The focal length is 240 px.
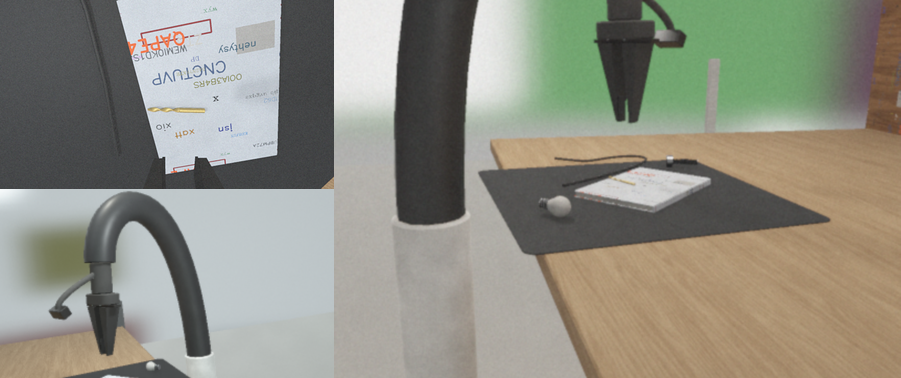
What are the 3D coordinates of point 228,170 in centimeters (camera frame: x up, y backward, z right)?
(-9.5, -29.7, 7.7)

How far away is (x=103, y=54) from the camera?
22.3 centimetres

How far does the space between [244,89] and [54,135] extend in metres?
0.208

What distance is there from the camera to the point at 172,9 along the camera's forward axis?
0.651 feet

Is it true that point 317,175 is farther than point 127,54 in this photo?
Yes

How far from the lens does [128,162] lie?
0.932ft

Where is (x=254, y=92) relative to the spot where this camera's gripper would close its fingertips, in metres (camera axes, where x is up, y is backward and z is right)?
(0.047, -0.085, 0.079)

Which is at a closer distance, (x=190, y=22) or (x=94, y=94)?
(x=190, y=22)

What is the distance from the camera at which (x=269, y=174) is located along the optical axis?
303mm

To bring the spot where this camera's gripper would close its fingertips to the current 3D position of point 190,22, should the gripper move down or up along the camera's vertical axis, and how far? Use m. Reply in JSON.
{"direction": "up", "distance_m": 0.107}

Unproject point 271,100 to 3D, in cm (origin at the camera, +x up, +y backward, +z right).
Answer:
(-0.6, -24.2, 10.6)

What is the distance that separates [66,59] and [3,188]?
198mm

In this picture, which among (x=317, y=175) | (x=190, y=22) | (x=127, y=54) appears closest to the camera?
(x=190, y=22)

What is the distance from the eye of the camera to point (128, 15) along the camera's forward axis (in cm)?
19.9

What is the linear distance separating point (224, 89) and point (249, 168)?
124mm

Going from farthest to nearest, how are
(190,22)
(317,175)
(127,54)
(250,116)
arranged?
(317,175), (250,116), (127,54), (190,22)

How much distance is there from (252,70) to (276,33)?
3.8 cm

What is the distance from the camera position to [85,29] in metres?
0.212

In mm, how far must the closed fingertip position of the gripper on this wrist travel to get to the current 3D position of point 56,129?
168

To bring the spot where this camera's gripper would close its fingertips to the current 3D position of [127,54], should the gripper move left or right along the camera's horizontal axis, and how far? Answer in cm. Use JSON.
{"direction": "left", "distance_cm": 4.6}

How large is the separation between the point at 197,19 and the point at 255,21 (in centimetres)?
5.0

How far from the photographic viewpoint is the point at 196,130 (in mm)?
256

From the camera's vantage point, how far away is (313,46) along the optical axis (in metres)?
0.228

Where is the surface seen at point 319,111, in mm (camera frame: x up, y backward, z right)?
(-19, -262, 168)

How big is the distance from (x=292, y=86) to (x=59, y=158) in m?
0.270

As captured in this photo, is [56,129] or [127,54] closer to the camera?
[127,54]

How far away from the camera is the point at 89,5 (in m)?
0.203
